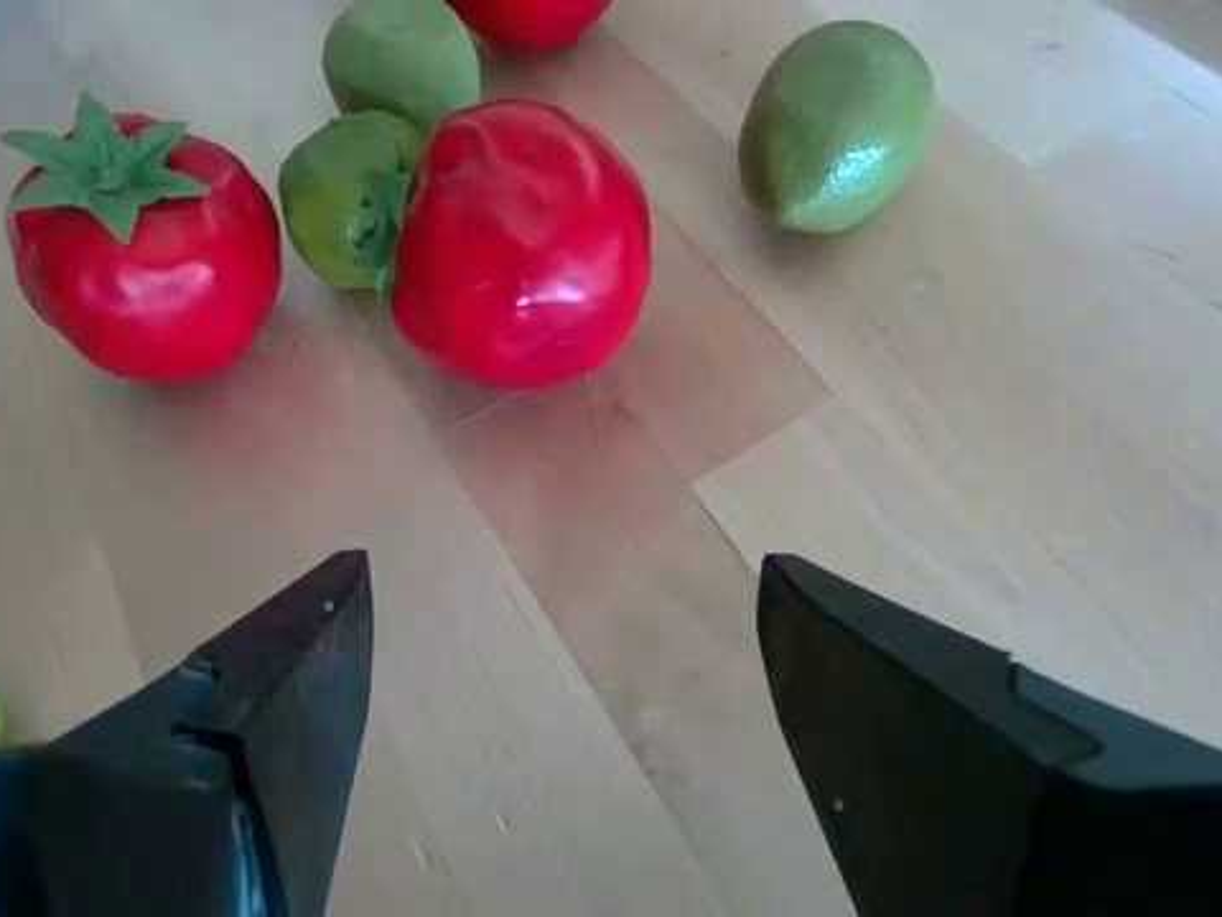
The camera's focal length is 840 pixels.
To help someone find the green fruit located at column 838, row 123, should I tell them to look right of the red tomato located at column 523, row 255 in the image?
Yes.
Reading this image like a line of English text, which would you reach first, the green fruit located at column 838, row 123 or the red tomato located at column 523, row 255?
The red tomato.
